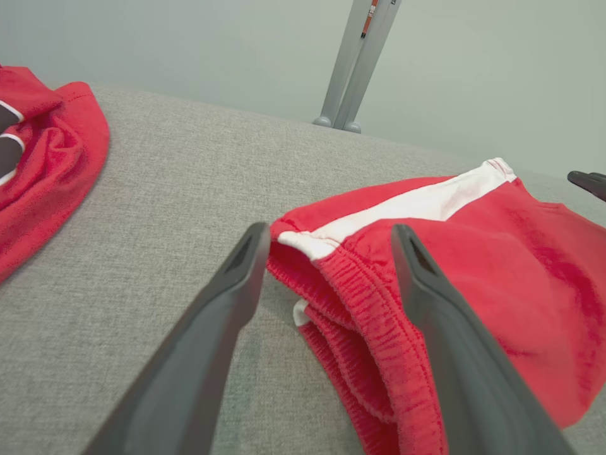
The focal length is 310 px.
1. How far are the point at <261, 124> and the point at <201, 265> from each other? Report lengths in centimeters.
17.5
2. nearer the camera? the point at <106, 138> or the point at <275, 379>
point at <275, 379>
3. Is the point at <402, 69> nearer to the camera than the point at <242, 227>, or the other way round?
point at <242, 227>
4. Please tell me the depth of the point at <23, 378> as seen from the camera. Report lengths in centimeters.
12.2
5. which is nearer, the point at <261, 124> or the point at <201, 265>
point at <201, 265>
